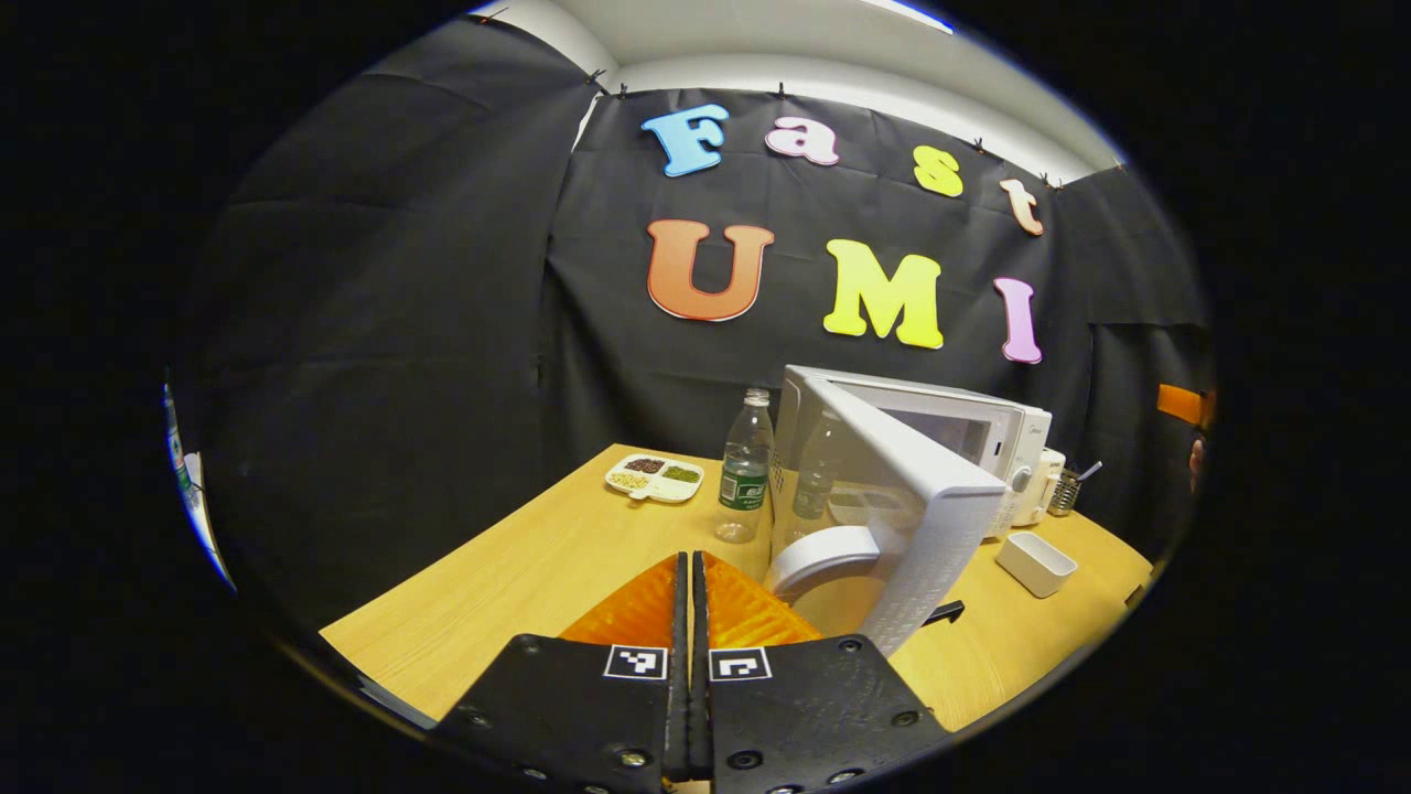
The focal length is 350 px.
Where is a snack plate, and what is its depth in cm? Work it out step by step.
Position in the image: (653, 476)
Edges: (609, 470), (698, 488)
Span in the image = sqrt((698 - 609)^2 + (488 - 470)^2) = 91 px
Physical span ≈ 14.9 cm
Depth = focal length * physical span / span in the image = 350 * 14.9 / 91 = 57.3 cm
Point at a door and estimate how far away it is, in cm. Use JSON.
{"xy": [922, 512], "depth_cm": 8.9}
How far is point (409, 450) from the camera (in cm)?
48.6
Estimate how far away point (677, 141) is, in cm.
72.9
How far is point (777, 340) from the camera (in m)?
0.79
